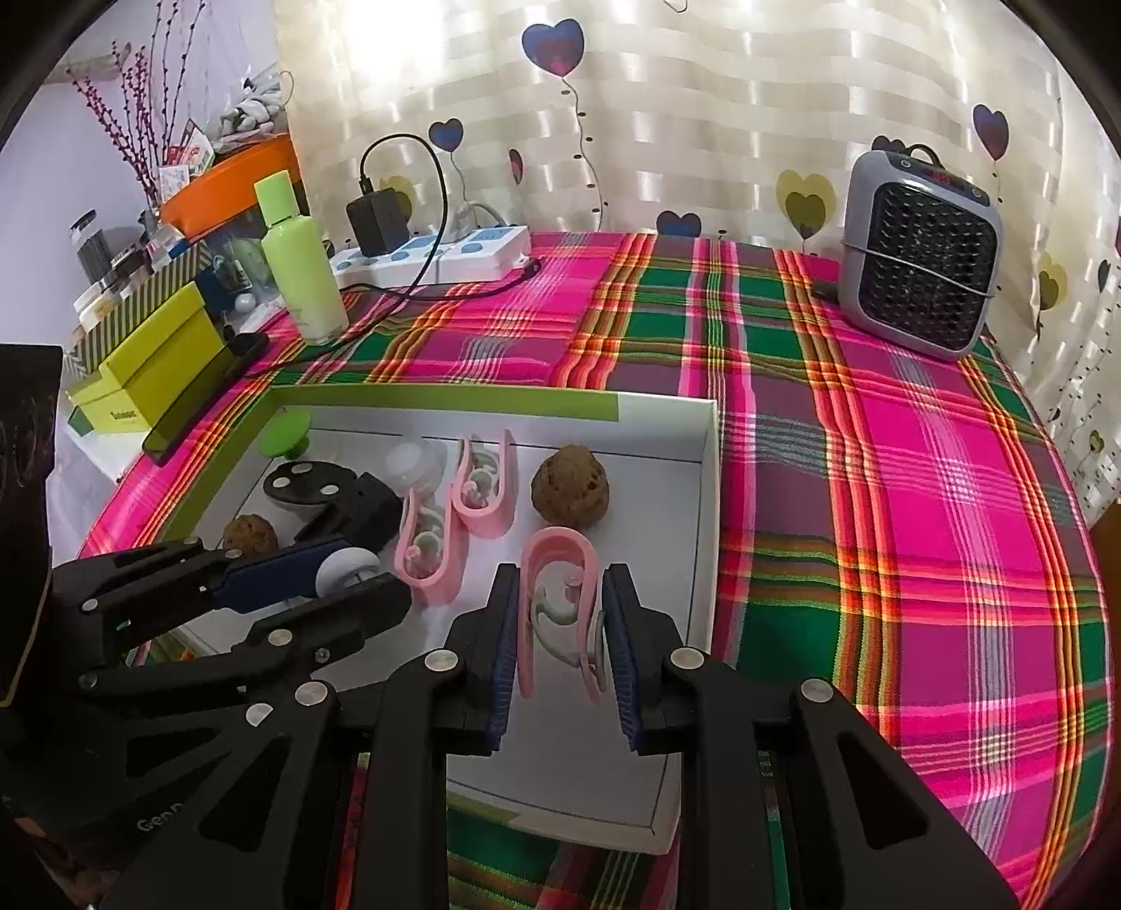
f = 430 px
If a fog effect that thickens with distance were added to this image, which of the power strip or the pink clip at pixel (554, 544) would look more washed out?
[A] the pink clip [B] the power strip
Answer:
B
Would a line sliding down from the top of the photo reach the power strip before the pink clip?
[A] no [B] yes
Answer:
B
With y measured upward from the image's bottom edge, is the y of the power strip less than the y of the walnut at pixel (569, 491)?
[A] no [B] yes
Answer:
A
If the camera were focused on the power strip, would switching to the pink clip mean focusing farther away?
[A] no [B] yes
Answer:
A
